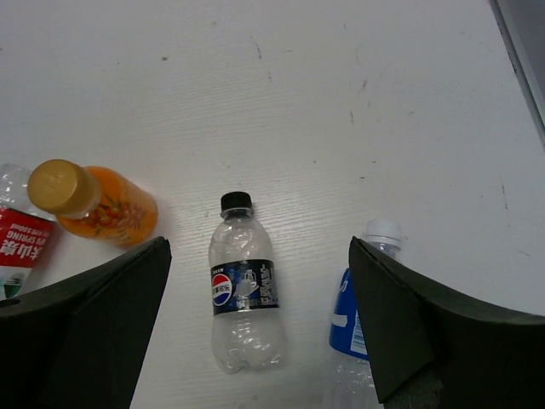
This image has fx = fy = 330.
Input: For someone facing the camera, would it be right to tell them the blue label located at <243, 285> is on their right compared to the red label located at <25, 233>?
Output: No
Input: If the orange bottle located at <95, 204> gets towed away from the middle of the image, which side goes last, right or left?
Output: Right
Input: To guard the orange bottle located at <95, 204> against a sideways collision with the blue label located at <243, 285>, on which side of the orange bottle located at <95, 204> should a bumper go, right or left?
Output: Right
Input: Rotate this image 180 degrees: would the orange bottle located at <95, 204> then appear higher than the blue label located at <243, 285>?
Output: No
